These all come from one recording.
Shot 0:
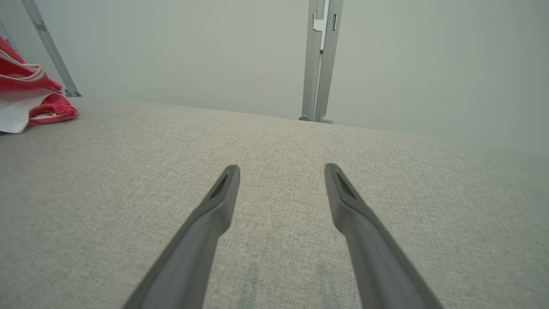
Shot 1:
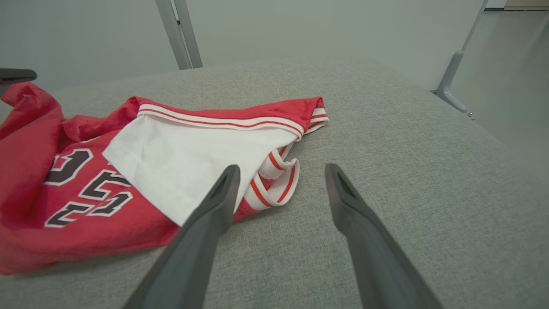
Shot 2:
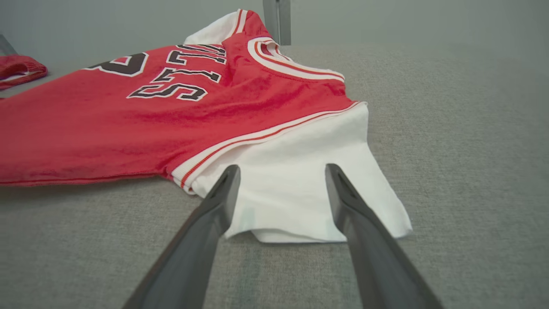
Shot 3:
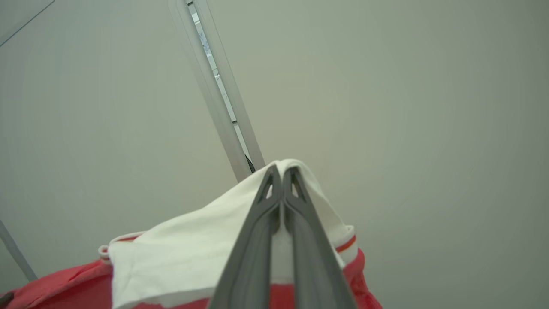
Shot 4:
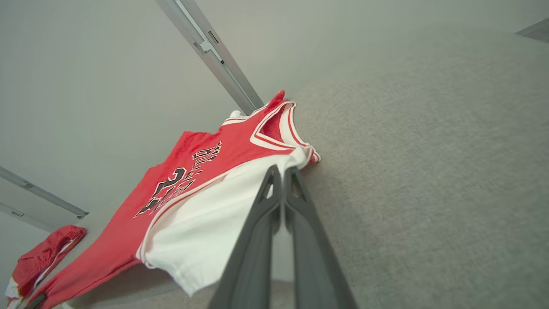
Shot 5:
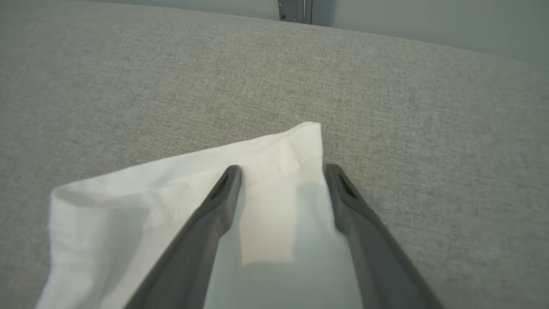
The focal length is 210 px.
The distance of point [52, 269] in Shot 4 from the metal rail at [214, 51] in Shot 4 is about 65 centimetres.
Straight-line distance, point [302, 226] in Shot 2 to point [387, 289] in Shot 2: 8 centimetres.
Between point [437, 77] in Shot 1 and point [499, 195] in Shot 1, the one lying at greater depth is point [437, 77] in Shot 1.
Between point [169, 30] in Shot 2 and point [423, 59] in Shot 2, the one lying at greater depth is point [169, 30] in Shot 2.
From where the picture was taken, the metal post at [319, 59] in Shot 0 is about 57 centimetres away.
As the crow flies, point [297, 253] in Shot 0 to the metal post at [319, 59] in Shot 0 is 53 centimetres.
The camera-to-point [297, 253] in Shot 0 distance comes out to 16 centimetres.
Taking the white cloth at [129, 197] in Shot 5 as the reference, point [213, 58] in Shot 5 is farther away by 3 centimetres.
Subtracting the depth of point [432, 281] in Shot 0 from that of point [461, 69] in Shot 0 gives 34 centimetres.
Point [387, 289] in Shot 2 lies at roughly 5 centimetres from the camera.
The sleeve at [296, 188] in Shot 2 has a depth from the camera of 15 centimetres.
